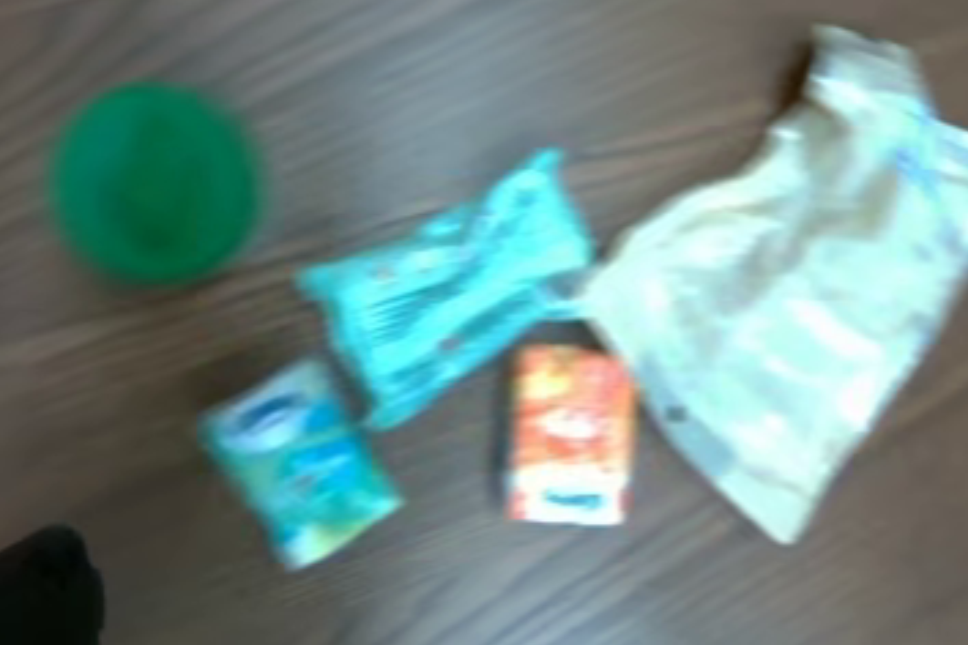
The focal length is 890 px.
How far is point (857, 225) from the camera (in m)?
0.401
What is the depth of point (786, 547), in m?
0.436
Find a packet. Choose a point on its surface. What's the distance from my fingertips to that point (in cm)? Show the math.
Where the fingertips would meet: at (540, 584), depth ~ 9.5 cm
Packet: at (283, 441), depth ~ 34.9 cm
Ahead = object depth - fingertip depth = 34.9 - 9.5 = 25.4 cm
Right of the fingertips ~ -10.4 cm
Down from the fingertips ~ 3.4 cm
Straight-line distance = sqrt(ahead**2 + right**2 + down**2) = sqrt(25.4**2 + (-10.4)**2 + 3.4**2) = 27.7 cm
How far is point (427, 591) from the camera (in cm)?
39.8
